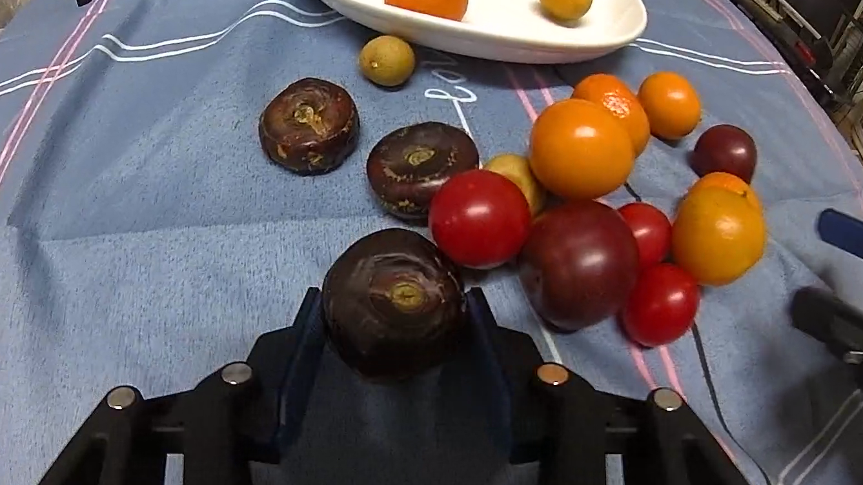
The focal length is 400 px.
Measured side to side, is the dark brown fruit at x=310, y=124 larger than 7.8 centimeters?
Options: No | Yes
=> No
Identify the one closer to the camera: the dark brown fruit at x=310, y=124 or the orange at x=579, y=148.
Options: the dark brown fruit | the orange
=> the orange
